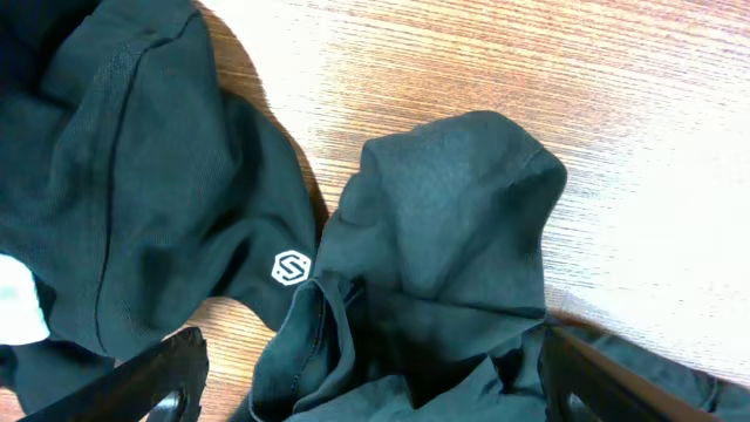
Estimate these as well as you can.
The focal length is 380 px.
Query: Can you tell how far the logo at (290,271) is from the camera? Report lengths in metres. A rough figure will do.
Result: Maybe 0.18 m.
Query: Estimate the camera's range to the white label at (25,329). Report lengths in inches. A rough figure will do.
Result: It's 6 in away.
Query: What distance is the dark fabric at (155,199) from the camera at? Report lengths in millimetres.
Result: Looks like 156 mm.
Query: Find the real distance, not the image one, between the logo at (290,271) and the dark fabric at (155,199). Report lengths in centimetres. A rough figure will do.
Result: Close to 7 cm.
